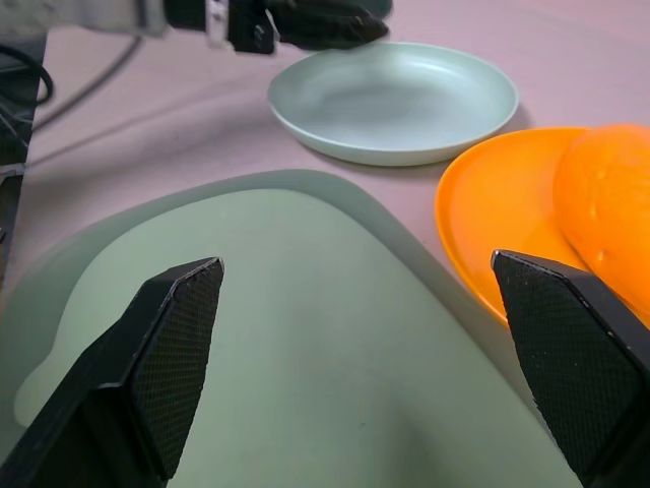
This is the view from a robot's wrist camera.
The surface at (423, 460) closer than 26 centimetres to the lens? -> yes
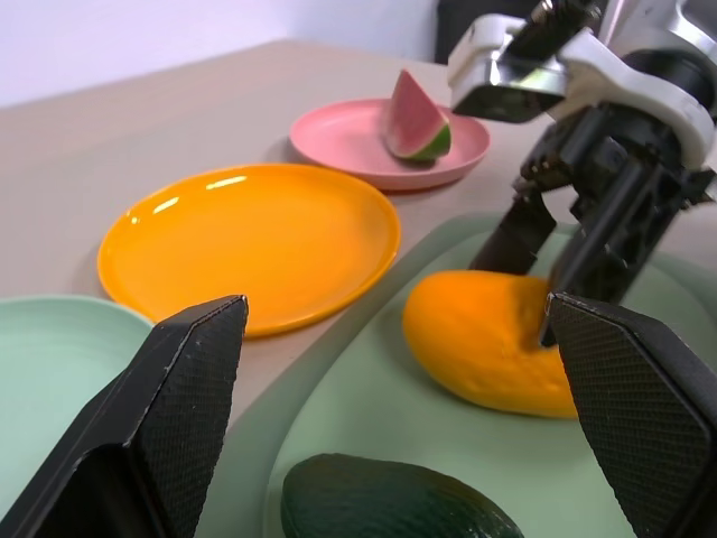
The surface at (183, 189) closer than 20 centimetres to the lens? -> no
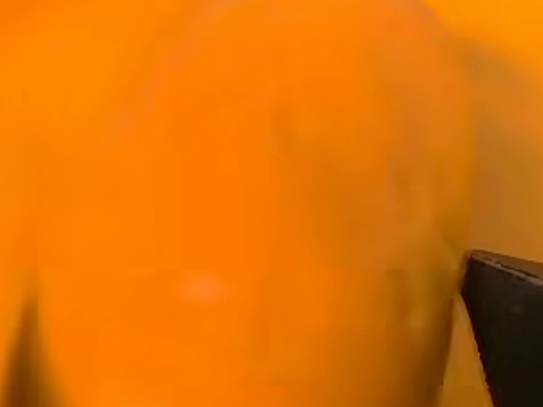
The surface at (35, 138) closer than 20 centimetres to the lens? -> yes
